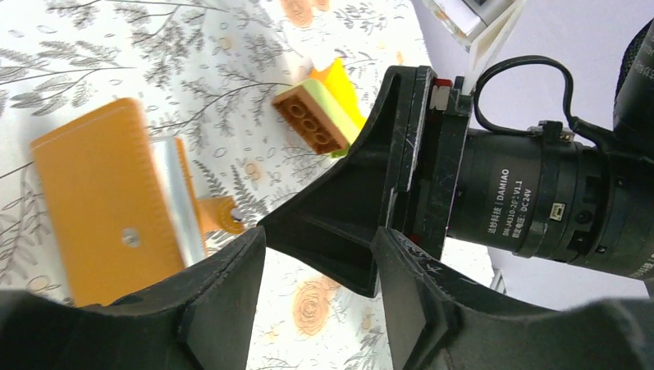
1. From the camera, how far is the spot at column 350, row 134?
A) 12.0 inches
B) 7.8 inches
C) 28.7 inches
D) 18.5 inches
A
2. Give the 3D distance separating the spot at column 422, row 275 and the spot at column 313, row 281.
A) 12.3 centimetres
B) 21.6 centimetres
B
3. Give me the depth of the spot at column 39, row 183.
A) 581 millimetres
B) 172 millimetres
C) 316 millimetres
B
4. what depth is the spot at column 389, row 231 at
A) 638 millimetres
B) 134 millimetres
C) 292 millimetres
B
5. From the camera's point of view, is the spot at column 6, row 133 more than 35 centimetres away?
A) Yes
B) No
B
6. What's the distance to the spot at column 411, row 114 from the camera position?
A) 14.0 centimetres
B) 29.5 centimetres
A
